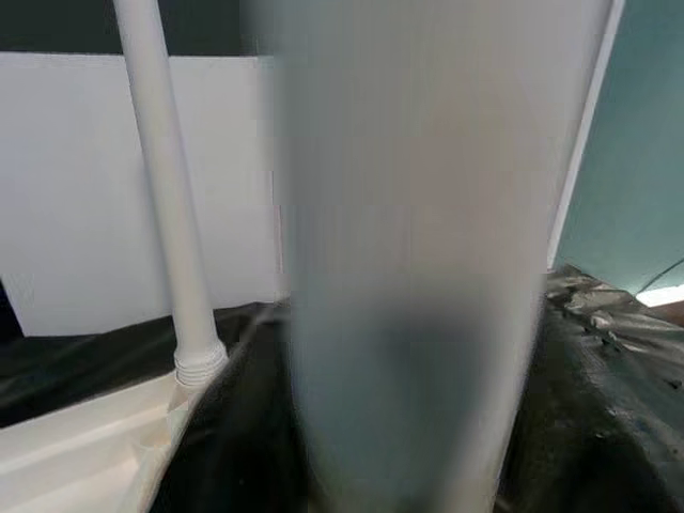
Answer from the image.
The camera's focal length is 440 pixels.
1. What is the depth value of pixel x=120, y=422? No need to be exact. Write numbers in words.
forty-three centimetres
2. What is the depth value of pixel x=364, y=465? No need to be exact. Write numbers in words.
six centimetres
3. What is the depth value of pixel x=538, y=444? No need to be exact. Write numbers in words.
six centimetres
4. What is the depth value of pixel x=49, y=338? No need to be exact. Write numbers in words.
forty-eight centimetres
